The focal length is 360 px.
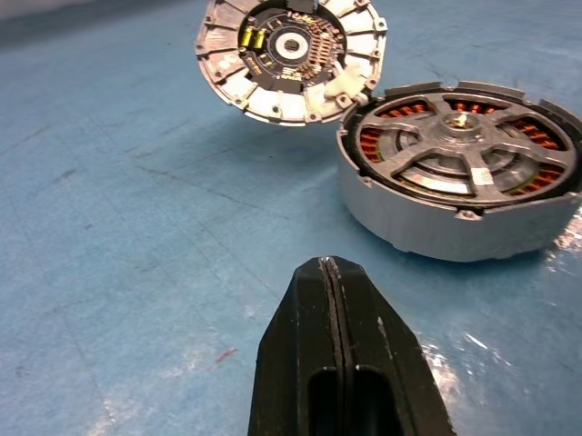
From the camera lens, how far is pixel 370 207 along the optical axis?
0.134m

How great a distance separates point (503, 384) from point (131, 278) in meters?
0.136

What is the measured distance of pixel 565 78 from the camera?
232 millimetres

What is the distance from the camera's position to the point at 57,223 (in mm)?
167

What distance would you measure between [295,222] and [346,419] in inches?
3.96

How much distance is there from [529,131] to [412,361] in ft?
0.411

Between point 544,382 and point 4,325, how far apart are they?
0.607 ft

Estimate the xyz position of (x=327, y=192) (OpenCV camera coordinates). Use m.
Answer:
(0.017, -0.015, 0.171)

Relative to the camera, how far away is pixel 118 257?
5.93 inches

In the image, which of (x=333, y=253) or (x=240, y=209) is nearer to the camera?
(x=333, y=253)

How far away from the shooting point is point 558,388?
10.5 cm

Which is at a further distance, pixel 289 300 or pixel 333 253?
pixel 333 253

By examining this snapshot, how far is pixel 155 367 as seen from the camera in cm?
11.7

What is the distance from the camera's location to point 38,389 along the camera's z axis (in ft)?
0.375

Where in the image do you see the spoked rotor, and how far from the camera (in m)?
(465, 145), 0.135 m

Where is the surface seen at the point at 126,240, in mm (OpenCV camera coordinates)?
(-74, 8, 158)

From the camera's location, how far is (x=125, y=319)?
0.130 meters
